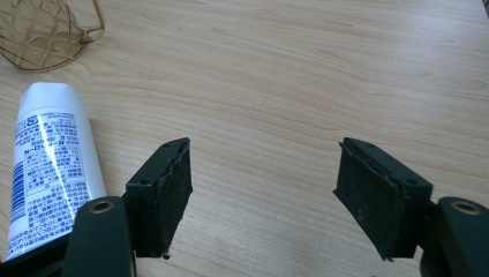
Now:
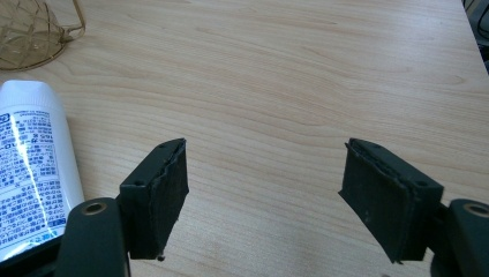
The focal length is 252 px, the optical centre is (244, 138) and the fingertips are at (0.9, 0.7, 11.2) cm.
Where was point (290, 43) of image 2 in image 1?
[306, 45]
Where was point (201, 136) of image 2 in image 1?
[219, 139]
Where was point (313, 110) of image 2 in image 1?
[331, 114]
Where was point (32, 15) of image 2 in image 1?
[55, 17]
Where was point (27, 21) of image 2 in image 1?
[49, 23]
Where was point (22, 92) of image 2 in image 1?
[48, 95]
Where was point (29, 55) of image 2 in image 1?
[50, 56]
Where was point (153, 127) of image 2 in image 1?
[172, 129]
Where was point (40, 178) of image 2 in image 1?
[68, 179]
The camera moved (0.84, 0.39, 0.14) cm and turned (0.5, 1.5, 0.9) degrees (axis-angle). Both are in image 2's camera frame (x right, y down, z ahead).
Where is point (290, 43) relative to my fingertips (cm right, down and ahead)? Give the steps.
Match in image 1: (306, 45)
Lens distortion: small
Without the rotation = (306, 45) rotated by (-0.5, -1.5, -0.9) degrees = (297, 47)
Shift in x = 297 - 290 = 7 px, too small to triangulate
Depth by eye ≈ 24.9 cm
Right of the camera = (x - centre x) * depth / focal length = (290 - 244) * 24.9 / 252 = 4.5 cm
Down from the camera = (y - centre y) * depth / focal length = (43 - 138) * 24.9 / 252 = -9.4 cm
Offset = (right, down, depth) - fingertips = (4.5, -9.4, 24.9) - (0.9, 0.7, 11.2) = (3.6, -10.1, 13.7) cm
If I closed now, would that point be between the fingertips? no
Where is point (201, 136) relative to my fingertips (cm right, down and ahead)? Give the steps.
Match in image 1: (219, 139)
Lens distortion: small, but the shift is too small to rely on once the turn is undone
Depth by eye ≈ 17.9 cm
Right of the camera = (x - centre x) * depth / focal length = (201 - 244) * 17.9 / 252 = -3.1 cm
Down from the camera = (y - centre y) * depth / focal length = (136 - 138) * 17.9 / 252 = -0.1 cm
Offset = (right, down, depth) - fingertips = (-3.1, -0.1, 17.9) - (0.9, 0.7, 11.2) = (-4.0, -0.8, 6.7) cm
If I closed now, would that point be between the fingertips? no
